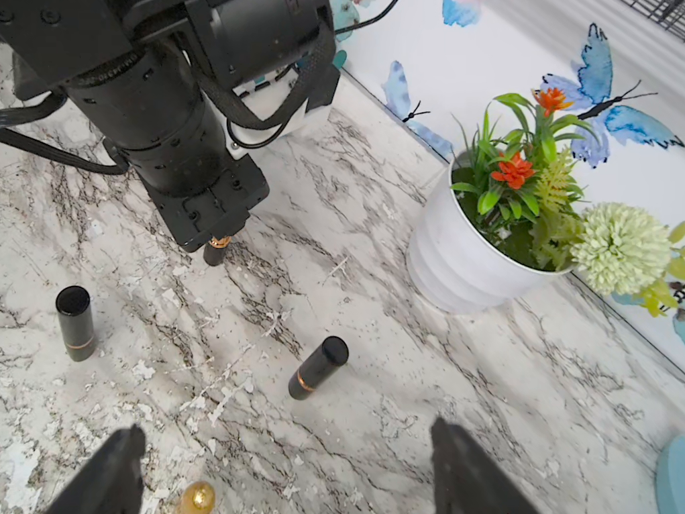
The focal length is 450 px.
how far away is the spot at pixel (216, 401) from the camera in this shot 34.6 cm
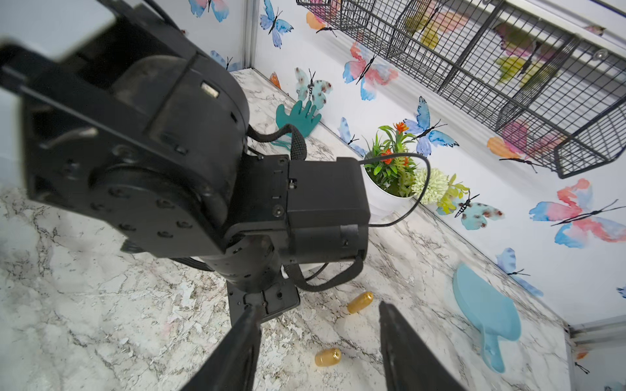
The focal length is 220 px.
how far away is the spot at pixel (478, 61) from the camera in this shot 42.8 cm
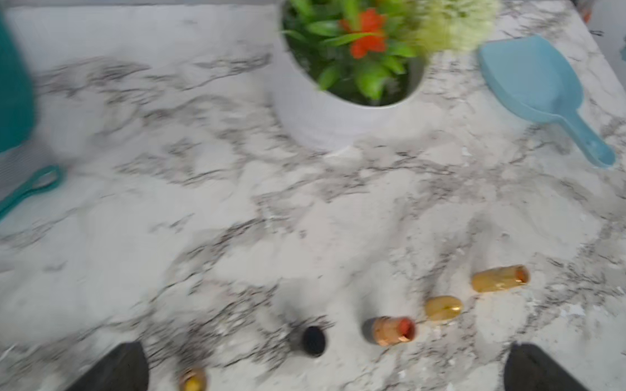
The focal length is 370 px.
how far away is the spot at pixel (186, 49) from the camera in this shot 36.6 cm
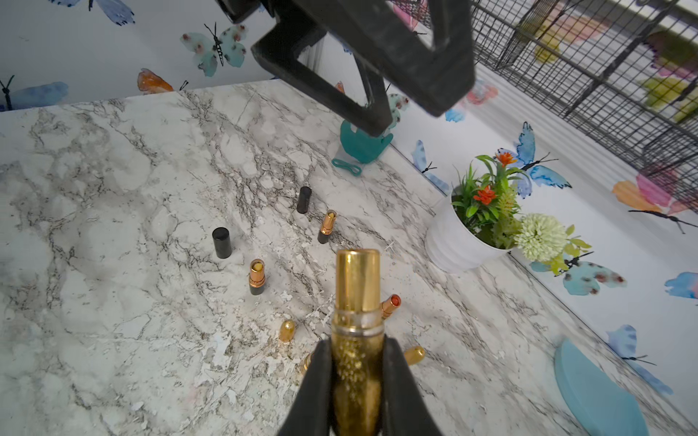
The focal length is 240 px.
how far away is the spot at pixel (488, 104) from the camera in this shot 50.0 cm
